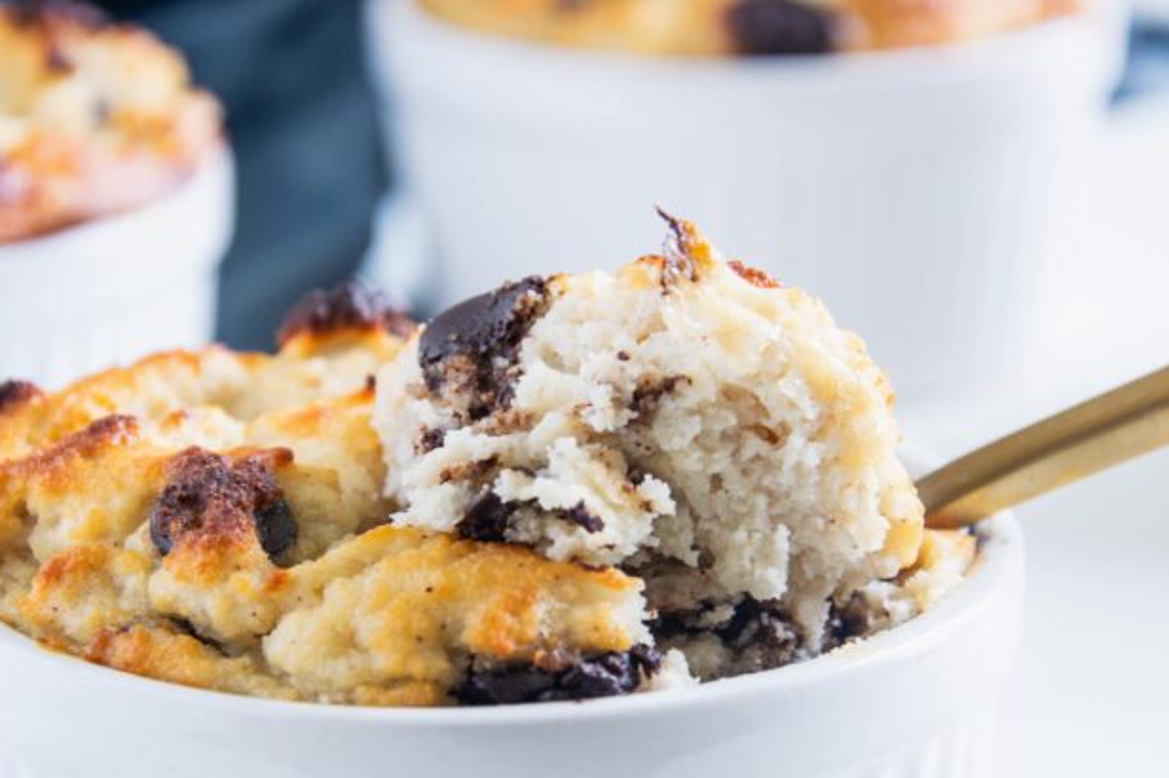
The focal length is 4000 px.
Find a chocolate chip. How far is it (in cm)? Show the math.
Location: (556, 680)
Edges: (454, 693), (659, 666)
Size in the image = √((659 - 454)² + (693 - 666)²) = 207 px
Physical size ≈ 1.7 cm
Distance = focal length · physical size / size in the image = 4000 · 1.7 / 207 = 32.9 cm
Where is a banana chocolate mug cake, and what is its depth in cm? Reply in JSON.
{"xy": [460, 492], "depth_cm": 33.0}
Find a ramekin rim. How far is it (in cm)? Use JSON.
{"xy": [494, 718], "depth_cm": 31.5}
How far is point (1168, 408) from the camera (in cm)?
34.0
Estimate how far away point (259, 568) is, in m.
0.33
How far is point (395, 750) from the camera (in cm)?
31.6
